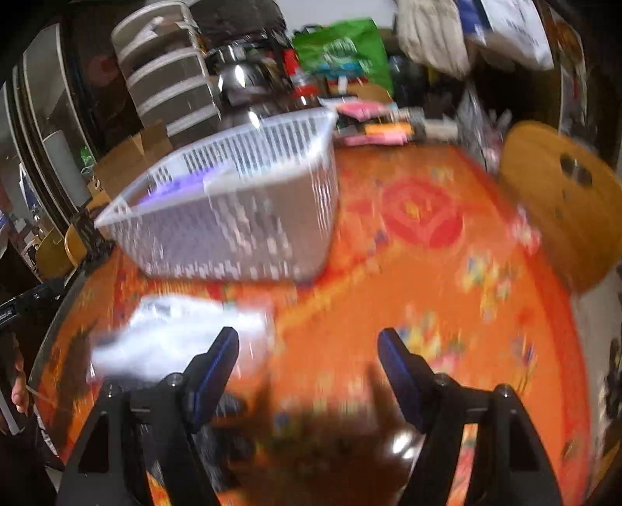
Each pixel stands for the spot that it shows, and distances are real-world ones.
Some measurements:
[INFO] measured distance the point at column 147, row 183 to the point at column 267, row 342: 12 in.
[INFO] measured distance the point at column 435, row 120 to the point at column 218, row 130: 20 in.
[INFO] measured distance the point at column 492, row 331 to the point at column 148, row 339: 13 in.
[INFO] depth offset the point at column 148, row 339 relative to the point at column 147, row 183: -4 in.
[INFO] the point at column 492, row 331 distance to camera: 6 in.
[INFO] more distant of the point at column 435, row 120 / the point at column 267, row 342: The point at column 435, row 120.
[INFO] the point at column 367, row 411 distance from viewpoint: 6 in.
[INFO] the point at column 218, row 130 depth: 16 in.
